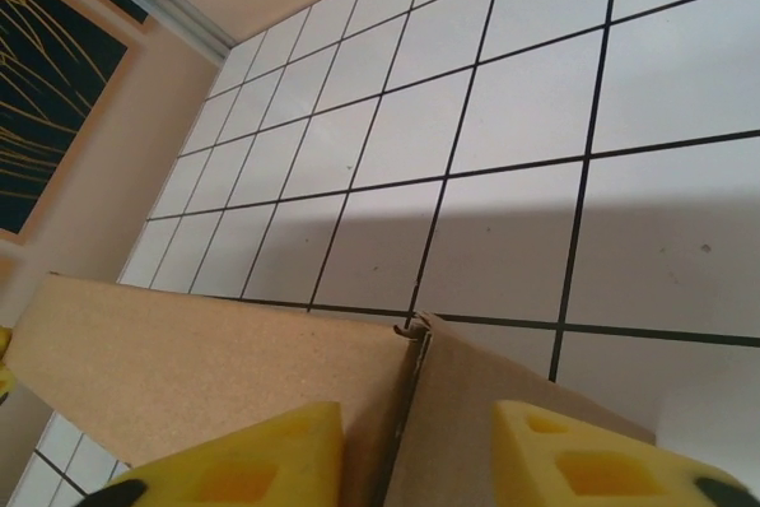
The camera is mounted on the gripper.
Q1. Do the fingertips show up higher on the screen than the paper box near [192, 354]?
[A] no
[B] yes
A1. [A]

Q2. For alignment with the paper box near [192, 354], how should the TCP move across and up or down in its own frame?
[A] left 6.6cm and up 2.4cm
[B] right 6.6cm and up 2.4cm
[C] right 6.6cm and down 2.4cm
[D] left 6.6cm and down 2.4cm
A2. [D]

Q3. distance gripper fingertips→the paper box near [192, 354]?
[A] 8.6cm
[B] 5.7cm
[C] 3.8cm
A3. [A]

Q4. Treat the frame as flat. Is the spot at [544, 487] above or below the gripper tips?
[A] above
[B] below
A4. [B]

